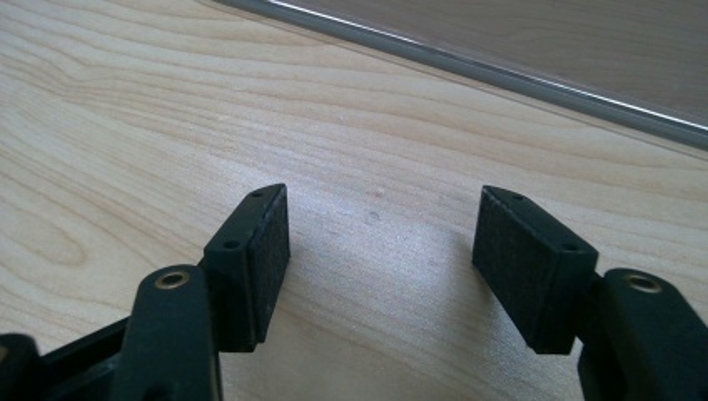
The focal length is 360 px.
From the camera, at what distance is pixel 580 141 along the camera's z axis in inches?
5.03

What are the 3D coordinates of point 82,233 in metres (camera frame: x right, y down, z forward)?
(-0.083, 0.010, 0.110)

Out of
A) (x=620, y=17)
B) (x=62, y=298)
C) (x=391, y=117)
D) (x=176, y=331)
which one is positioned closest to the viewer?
(x=176, y=331)

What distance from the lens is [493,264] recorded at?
0.085 m

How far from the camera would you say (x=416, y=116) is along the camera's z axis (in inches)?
5.25

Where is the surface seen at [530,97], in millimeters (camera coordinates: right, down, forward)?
(67, -39, 138)

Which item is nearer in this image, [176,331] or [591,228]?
[176,331]

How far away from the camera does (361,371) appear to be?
0.092m

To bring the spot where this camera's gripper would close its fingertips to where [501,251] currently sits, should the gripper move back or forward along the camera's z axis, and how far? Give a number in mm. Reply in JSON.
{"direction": "back", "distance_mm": 31}

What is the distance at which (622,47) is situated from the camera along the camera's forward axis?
15.0 centimetres

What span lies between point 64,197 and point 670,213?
19.4 centimetres

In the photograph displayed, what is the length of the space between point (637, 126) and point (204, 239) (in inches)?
6.05

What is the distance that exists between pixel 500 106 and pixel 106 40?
165mm

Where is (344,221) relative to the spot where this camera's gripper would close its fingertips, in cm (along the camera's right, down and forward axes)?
(-1.1, 0.0, 0.0)

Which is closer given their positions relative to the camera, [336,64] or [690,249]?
[690,249]

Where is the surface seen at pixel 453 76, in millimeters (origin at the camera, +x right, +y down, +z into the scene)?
(40, -49, 144)

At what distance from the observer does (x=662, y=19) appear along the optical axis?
159 mm

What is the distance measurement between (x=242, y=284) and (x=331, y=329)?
0.132 feet

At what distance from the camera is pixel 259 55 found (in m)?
0.149

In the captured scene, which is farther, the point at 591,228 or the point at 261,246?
the point at 591,228

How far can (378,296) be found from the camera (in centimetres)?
10.1

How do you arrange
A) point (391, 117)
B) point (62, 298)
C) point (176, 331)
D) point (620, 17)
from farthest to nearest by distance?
1. point (620, 17)
2. point (391, 117)
3. point (62, 298)
4. point (176, 331)

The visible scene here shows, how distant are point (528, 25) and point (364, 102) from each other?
84 mm

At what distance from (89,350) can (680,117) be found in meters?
0.184

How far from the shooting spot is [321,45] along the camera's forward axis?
0.499ft

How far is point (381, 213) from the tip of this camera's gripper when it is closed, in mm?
3

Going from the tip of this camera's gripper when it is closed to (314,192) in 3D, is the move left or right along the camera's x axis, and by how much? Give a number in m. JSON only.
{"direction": "left", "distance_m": 0.021}
